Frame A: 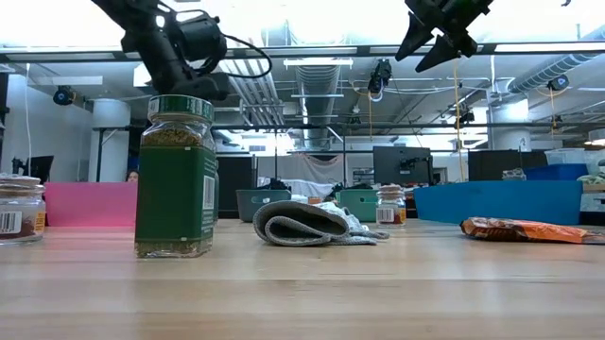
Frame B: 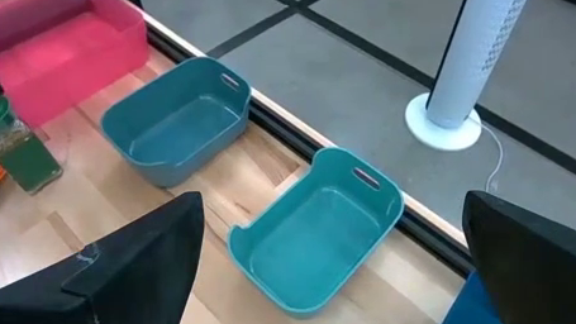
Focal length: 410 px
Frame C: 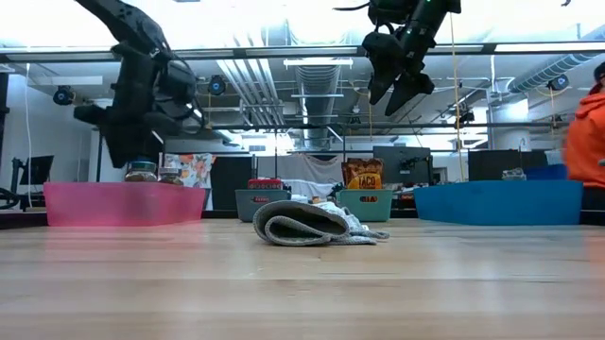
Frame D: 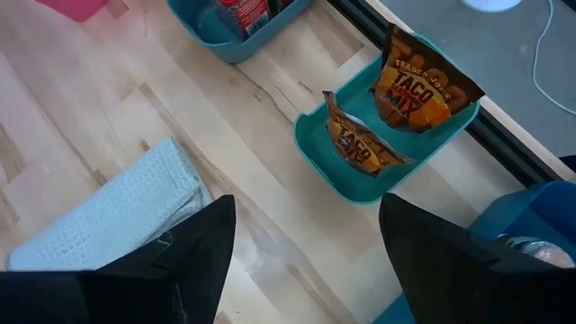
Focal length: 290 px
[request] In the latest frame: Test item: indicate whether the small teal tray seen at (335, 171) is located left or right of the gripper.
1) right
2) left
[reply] 1
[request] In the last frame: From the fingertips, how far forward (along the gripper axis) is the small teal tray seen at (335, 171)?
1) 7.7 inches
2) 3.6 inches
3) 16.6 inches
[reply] 1
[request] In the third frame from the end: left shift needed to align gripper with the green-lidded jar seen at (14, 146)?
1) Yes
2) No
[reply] 1
